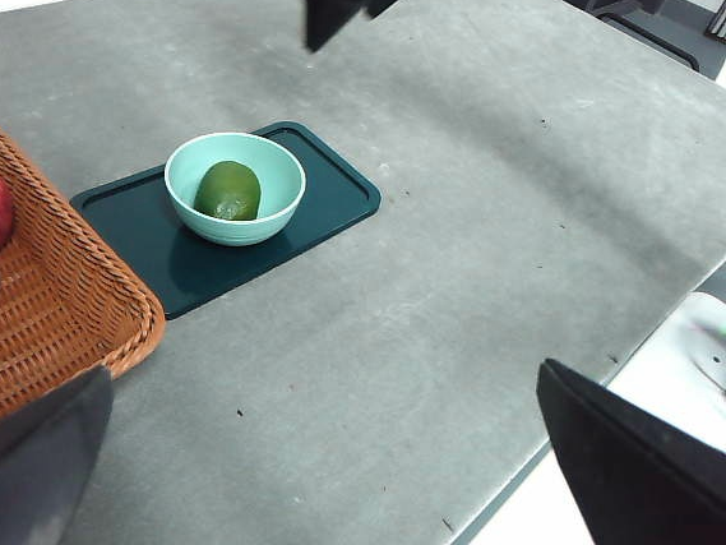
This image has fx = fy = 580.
**aligned with the teal bowl seen at (280,171) within 50 mm?**
no

**does the gripper need to shift right to line up with the avocado seen at (229,194)**
no

**State the distance between the gripper fingertips and the dark tray seen at (188,271). In millimetres, please.**
389

**The wicker basket seen at (69,312), left of the hand or right of it?**
left

